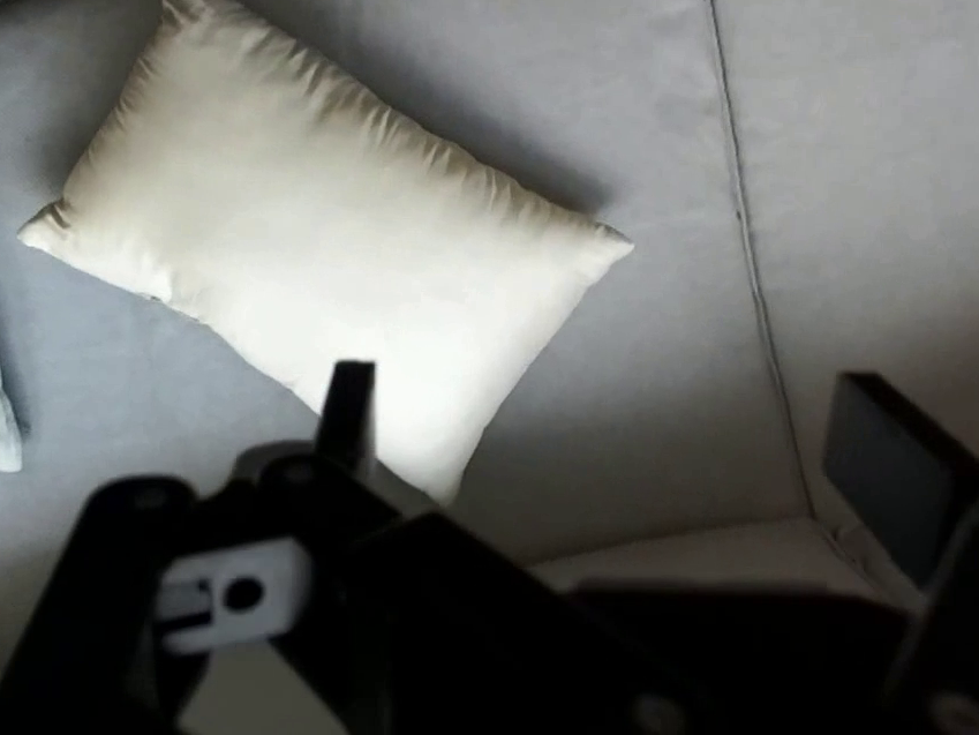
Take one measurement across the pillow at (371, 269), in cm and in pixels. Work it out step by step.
Actual span ≈ 38.0 cm
Opposite edges: (116, 105), (525, 369)
Span in pixels = √((525 - 116)² + (369 - 105)²) = 487 px
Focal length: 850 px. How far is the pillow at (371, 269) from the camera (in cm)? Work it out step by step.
Distance = focal length · actual span / span in pixels = 850 · 38.0 / 487 = 66.3 cm
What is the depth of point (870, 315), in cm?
78.6
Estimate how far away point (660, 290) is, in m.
0.782
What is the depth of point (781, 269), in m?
0.782
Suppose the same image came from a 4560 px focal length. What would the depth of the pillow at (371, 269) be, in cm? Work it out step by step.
Distance = focal length · actual span / span in pixels = 4560 · 38.0 / 487 = 355.8 cm
